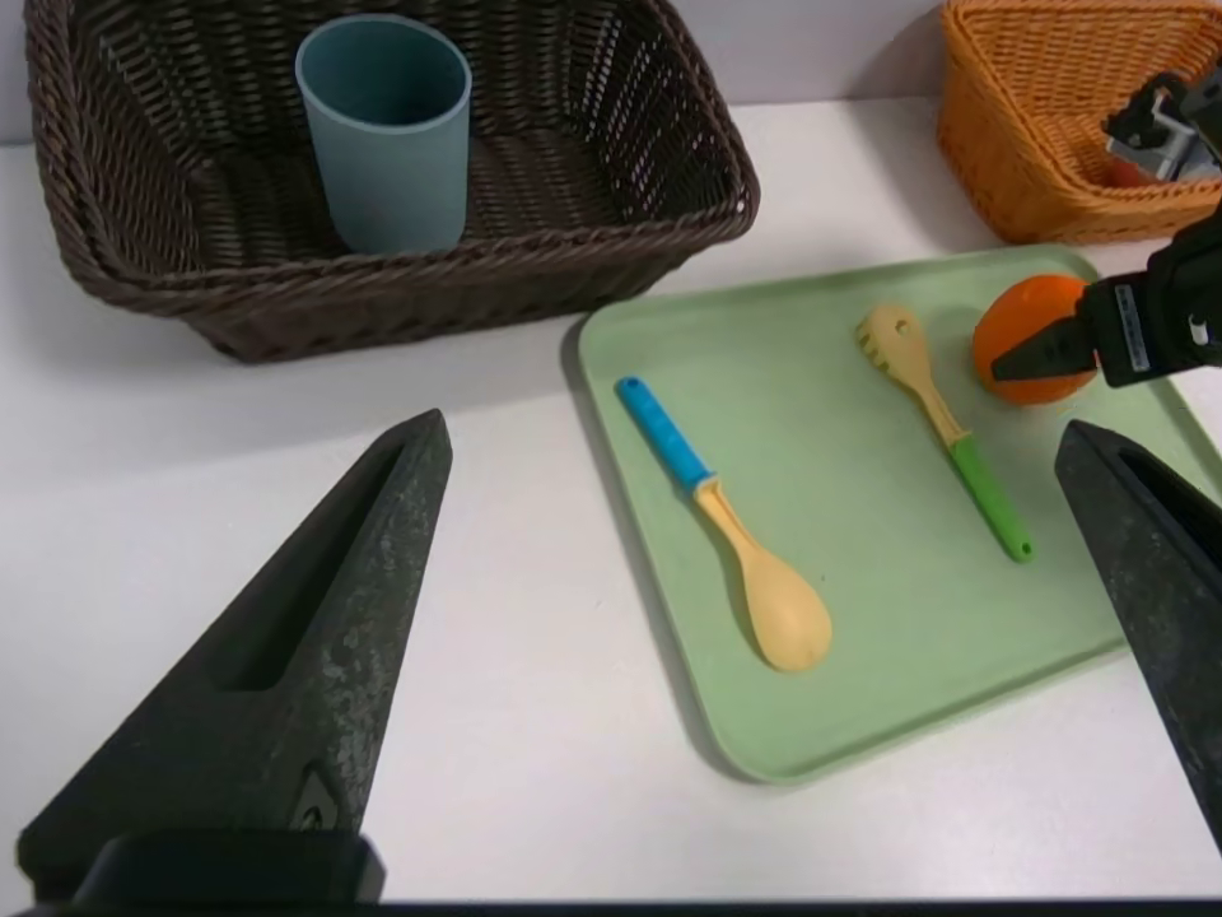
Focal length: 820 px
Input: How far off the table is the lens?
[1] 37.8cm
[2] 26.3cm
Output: 1
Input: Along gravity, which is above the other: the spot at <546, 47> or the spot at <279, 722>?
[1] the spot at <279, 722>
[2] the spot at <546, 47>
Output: 1
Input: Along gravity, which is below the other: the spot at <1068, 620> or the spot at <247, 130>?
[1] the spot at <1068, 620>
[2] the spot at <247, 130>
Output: 1
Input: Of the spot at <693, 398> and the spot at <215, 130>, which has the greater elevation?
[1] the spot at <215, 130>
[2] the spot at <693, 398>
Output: 1
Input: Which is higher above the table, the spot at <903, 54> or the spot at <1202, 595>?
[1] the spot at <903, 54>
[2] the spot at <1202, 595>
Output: 2
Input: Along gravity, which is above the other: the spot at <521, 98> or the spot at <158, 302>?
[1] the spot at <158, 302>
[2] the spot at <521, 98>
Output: 1
